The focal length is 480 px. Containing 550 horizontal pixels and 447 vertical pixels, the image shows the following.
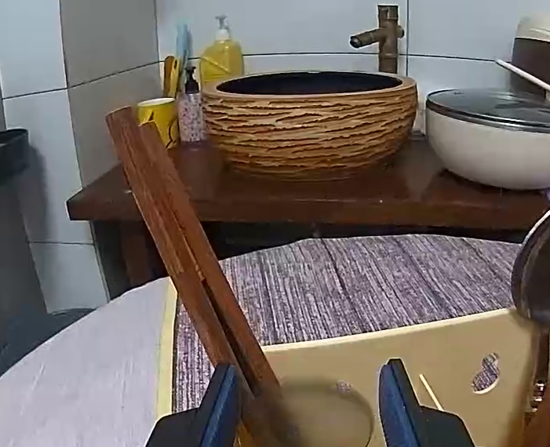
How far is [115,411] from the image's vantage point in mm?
322

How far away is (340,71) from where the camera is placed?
3.234ft

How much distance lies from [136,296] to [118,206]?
33.5 cm

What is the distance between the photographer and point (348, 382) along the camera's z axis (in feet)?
0.52

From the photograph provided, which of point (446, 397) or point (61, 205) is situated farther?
point (61, 205)

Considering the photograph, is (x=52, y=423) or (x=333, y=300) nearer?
(x=52, y=423)

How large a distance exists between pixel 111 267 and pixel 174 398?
64.5 cm

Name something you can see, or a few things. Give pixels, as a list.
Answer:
- pale serving spoon (329, 420)

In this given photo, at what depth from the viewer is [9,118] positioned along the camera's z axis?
80.2 cm

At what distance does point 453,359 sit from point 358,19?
996 millimetres

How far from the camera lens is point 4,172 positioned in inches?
27.37

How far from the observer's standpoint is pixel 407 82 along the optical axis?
78.8 cm

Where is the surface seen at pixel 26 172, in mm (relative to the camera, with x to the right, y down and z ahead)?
(-482, -103, 842)

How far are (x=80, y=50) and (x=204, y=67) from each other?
1.052 feet

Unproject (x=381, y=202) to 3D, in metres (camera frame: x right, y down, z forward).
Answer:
(0.152, -0.030, 0.675)

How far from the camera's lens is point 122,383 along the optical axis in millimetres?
348

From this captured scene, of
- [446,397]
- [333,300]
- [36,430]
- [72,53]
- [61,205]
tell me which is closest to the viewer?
[446,397]

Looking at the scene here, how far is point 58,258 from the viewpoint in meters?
0.91
